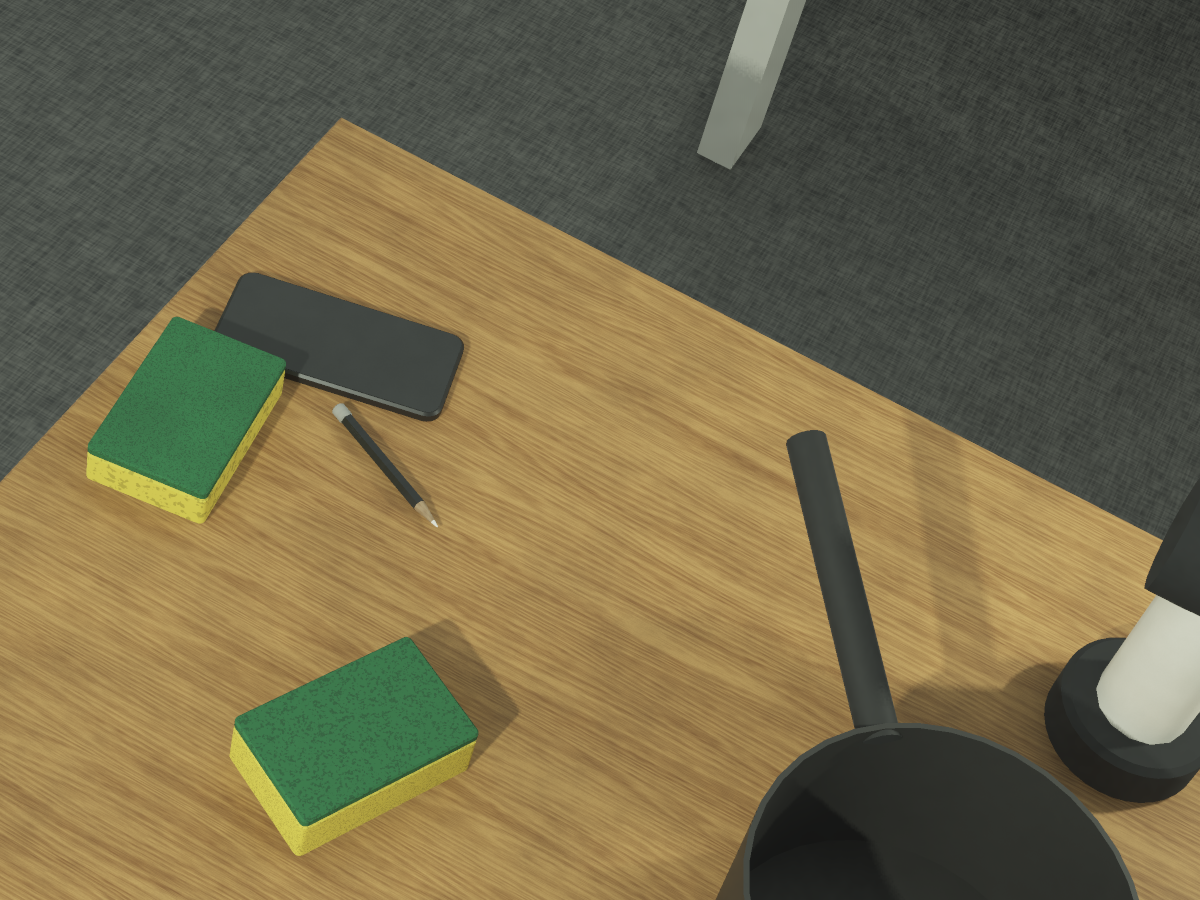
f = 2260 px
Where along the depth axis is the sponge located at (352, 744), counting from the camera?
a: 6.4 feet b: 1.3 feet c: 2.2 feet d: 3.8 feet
d: 3.8 feet
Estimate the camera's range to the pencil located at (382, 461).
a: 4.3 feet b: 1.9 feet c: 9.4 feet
a: 4.3 feet
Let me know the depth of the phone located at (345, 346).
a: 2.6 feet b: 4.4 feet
b: 4.4 feet
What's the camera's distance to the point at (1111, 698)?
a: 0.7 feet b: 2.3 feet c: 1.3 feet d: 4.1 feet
d: 4.1 feet
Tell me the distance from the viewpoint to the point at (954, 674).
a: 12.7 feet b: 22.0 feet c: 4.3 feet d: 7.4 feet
c: 4.3 feet
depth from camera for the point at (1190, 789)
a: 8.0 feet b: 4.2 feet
b: 4.2 feet
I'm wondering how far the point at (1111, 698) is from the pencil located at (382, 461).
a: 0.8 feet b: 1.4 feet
b: 1.4 feet
